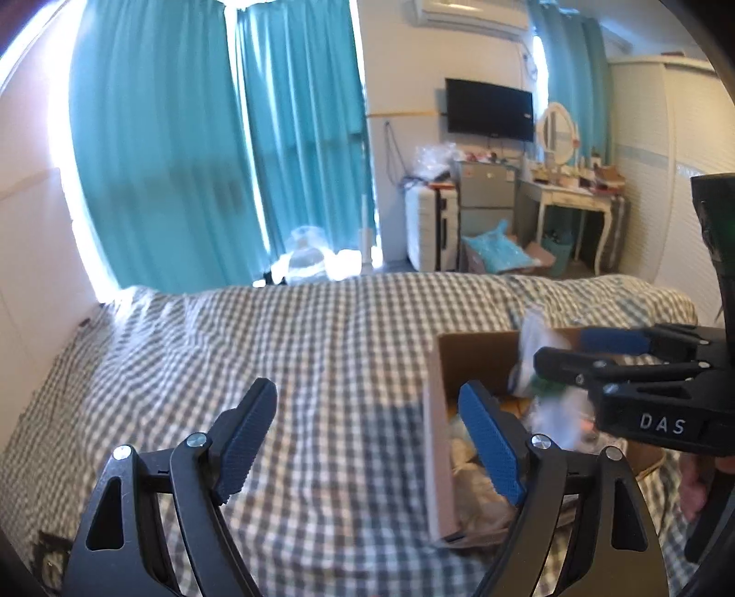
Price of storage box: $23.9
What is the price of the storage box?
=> The storage box costs $23.9.
Please identify which of the surface at 507,134 and the checked bed cover located at 276,349 is nearest the camera.
=> The checked bed cover located at 276,349
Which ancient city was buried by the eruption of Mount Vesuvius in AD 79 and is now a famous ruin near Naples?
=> Pompeii
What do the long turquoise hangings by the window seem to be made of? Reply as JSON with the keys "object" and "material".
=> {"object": "curtains", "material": "fabric"}
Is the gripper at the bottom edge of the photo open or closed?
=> The gripper is open, with a wide gap between its two jaws.
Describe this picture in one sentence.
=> A bedroom is seen from behind a dark gripper with blue pads, with an open box on a checked bed, a second gripper reaching in from the right, and curtains, a TV and a dressing table in the background.
